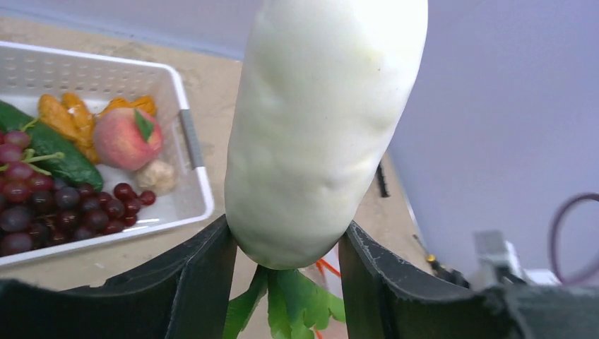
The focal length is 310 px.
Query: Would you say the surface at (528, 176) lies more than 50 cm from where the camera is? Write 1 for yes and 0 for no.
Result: 1
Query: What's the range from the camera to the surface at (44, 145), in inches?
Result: About 12.2 in.
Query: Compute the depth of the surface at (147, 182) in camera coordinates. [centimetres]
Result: About 37.7 cm.
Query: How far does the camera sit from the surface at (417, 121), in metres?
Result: About 0.837 m.
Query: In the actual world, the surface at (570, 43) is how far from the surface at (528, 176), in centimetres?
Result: About 27.4 cm.
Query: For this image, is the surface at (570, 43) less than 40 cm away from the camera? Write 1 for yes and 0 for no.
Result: 0
